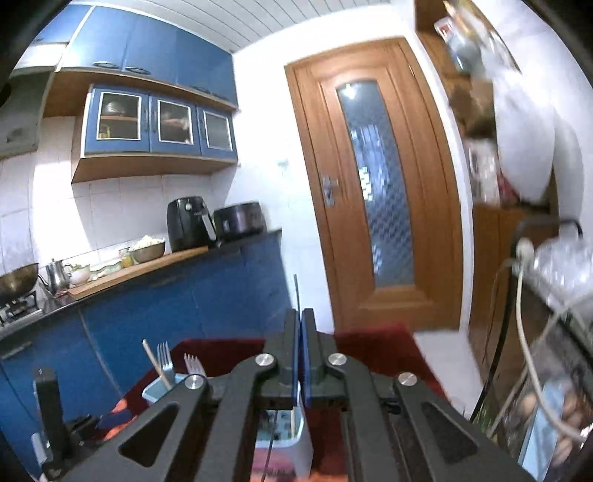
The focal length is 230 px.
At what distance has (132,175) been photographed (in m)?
1.001

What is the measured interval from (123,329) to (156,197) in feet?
3.046

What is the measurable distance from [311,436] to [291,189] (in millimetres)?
1345

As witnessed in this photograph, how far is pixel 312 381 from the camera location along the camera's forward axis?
0.233 feet

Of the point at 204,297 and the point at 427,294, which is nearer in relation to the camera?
the point at 204,297

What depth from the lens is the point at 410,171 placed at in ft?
3.549

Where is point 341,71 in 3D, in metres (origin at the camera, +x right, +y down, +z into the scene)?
(0.274, -1.165, 1.046)

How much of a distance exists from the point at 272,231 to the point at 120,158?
3.231 feet

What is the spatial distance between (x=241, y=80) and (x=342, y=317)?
189.8 centimetres

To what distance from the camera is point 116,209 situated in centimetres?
93.4

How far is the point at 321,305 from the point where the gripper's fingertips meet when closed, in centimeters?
143.4

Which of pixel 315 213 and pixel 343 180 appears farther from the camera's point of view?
pixel 315 213

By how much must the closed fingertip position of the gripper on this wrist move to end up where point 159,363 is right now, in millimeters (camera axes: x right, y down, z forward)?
(-186, 106, 111)

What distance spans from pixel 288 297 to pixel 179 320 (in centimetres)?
88.7

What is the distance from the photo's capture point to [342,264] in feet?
4.543

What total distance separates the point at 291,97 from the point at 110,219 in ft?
4.321

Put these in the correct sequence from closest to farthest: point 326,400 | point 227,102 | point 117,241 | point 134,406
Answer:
point 326,400
point 134,406
point 117,241
point 227,102

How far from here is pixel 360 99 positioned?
1.074 meters

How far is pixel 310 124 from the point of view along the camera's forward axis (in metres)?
1.231

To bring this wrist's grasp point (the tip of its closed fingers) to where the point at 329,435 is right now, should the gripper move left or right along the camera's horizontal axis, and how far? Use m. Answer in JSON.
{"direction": "right", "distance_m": 0.041}

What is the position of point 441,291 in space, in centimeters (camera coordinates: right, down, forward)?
(86.3, 20.5, 114.9)

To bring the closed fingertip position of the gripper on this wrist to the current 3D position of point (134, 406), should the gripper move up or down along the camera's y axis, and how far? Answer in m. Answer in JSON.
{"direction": "down", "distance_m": 0.250}

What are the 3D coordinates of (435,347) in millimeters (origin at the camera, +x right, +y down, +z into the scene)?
(805, 523, 1071)

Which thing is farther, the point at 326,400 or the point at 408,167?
the point at 408,167

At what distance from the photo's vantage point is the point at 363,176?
3.949 feet

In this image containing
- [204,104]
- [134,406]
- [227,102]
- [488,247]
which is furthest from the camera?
[227,102]

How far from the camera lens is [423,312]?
48.14 inches
